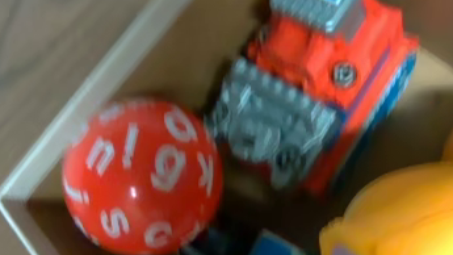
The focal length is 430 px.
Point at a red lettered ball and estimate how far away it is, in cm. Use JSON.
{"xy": [143, 176], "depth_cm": 15.0}
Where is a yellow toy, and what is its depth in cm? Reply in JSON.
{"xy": [447, 241], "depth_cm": 11.1}
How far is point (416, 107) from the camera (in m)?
0.224
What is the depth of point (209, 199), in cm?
16.8
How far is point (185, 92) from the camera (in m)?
0.211
